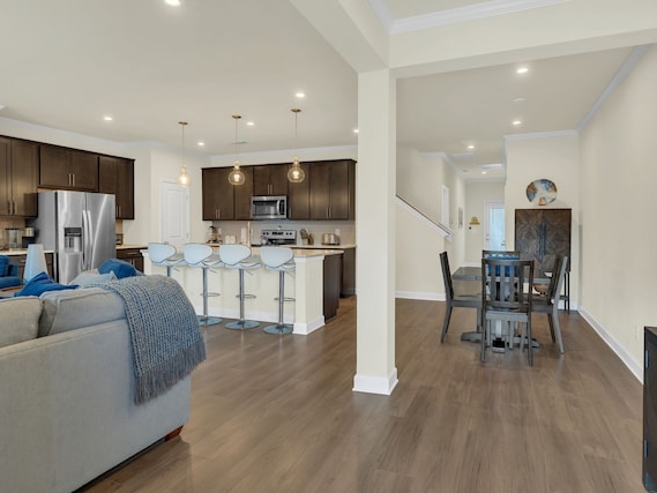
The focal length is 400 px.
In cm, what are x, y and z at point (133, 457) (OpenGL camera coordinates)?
(-104, -113, -219)

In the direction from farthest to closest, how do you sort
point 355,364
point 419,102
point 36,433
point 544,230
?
1. point 544,230
2. point 419,102
3. point 355,364
4. point 36,433

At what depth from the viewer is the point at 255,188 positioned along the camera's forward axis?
26.7 feet

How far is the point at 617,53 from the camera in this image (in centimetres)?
336

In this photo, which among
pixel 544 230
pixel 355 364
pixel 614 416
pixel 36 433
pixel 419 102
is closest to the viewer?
pixel 36 433

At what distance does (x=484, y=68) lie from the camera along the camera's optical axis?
3700mm

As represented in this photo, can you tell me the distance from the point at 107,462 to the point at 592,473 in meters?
2.40

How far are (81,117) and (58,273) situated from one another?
7.40 feet

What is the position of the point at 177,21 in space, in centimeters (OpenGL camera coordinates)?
(-112, 166, -302)

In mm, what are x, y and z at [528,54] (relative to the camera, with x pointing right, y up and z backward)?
(1368, 1312, -2712)

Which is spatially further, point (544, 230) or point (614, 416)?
point (544, 230)

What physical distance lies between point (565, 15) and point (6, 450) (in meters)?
3.67

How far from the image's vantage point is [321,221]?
787 cm

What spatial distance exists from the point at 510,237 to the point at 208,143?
5.55m

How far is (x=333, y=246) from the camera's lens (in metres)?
7.26

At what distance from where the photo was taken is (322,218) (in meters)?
7.59

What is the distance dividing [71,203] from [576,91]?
683cm

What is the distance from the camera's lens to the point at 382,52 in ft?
9.44

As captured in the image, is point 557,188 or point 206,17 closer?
point 206,17

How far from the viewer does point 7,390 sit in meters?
1.58

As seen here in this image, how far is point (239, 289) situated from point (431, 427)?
3.47 m

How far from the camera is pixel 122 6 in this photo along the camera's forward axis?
2855mm

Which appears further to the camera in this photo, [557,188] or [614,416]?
[557,188]
